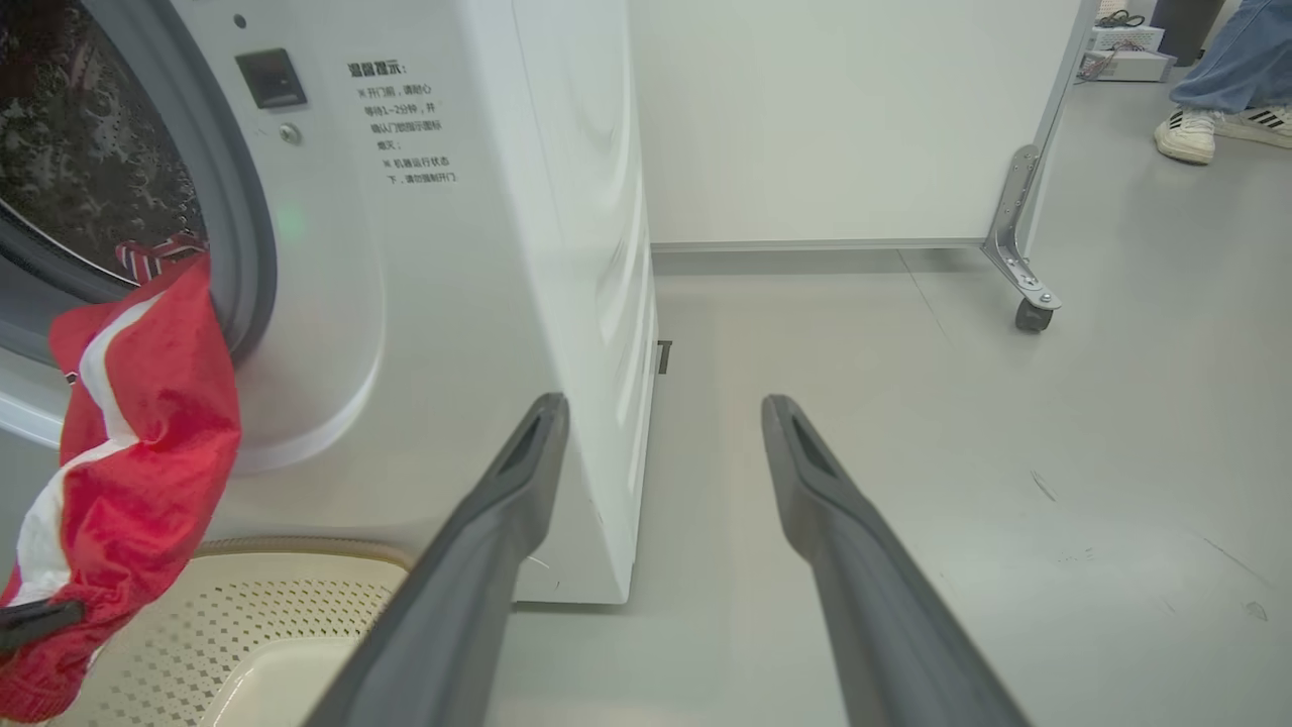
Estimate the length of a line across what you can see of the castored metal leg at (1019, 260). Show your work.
Physical span ≈ 24.0 cm
Edge pixels: (1007, 174), (1029, 329)
Span in the image = √((1029 − 1007)² + (329 − 174)²) = 157 px
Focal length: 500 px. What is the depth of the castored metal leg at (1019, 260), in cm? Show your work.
Depth = focal length × physical span / span in the image = 500 × 24.0 / 157 = 76.4 cm
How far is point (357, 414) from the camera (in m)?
0.293
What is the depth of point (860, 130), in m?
0.717
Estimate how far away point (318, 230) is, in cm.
23.4
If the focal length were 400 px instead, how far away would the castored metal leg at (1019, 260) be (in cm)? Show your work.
Depth = focal length × physical span / span in the image = 400 × 24.0 / 157 = 61.1 cm
